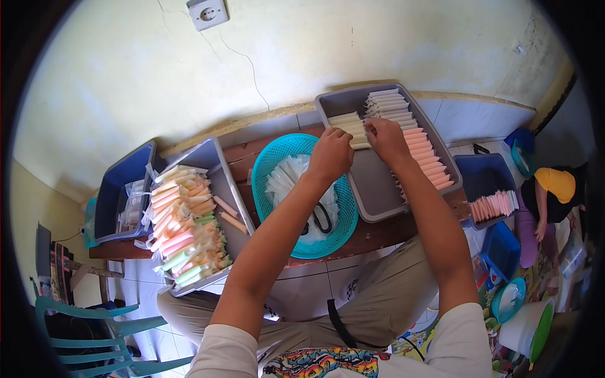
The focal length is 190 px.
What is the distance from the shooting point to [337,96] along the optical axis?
0.514 m

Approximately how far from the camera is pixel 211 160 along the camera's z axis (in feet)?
1.908

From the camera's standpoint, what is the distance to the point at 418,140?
0.464 m

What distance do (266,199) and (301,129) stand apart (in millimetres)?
308

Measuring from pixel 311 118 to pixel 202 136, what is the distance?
40.3cm

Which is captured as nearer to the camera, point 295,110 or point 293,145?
point 293,145

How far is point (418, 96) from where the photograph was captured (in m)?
0.585

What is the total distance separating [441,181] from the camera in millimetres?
416

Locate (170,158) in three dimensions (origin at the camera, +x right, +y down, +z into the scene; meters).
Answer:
(-0.516, -0.146, 0.600)

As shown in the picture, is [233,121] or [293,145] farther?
[233,121]

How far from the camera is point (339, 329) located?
39.8cm

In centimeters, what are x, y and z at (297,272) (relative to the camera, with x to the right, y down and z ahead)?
(-3.4, 32.6, 78.3)

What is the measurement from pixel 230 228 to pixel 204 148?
0.890 ft

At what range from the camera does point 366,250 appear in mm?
485

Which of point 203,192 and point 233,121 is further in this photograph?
point 233,121

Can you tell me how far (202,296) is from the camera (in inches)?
15.68

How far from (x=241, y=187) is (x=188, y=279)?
0.347 meters

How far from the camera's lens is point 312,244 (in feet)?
1.499

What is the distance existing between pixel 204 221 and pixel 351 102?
574mm

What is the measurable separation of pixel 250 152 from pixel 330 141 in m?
0.337

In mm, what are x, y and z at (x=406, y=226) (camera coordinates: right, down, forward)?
(280, 83, 481)
